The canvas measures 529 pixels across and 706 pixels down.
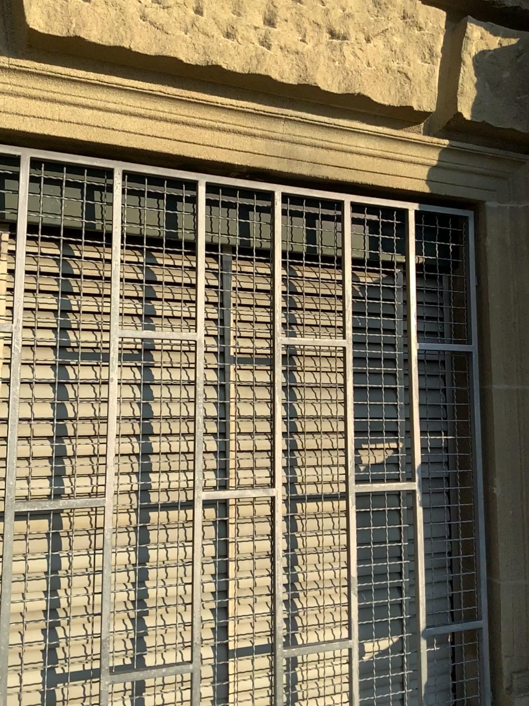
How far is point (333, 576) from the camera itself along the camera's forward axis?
1.46m

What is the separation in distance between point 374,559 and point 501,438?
47 centimetres

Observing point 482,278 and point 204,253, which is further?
point 482,278

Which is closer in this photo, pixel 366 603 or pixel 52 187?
pixel 52 187

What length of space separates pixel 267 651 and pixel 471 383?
2.85ft

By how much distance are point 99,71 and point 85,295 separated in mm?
489

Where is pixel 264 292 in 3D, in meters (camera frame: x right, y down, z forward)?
(0.00, -0.14, 1.53)

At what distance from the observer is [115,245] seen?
137cm

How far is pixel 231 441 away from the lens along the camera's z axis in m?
1.47

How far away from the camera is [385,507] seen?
1.61m

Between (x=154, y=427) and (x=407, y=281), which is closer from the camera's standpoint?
(x=154, y=427)

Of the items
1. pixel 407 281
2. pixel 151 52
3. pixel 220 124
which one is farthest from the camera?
pixel 407 281

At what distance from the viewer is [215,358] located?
1480 mm

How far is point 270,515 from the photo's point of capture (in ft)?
4.90

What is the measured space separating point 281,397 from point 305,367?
0.10 metres

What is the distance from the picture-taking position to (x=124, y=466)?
4.48ft

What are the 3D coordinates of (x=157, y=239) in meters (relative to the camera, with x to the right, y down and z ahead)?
(-0.26, -0.25, 1.41)

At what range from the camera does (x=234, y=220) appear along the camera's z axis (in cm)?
147

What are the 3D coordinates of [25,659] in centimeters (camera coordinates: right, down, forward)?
(-52, 68, 127)

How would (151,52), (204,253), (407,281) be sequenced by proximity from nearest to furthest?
(151,52) < (204,253) < (407,281)

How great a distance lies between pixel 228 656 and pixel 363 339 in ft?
2.88

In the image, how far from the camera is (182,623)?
4.50ft

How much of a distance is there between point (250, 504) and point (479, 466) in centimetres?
62
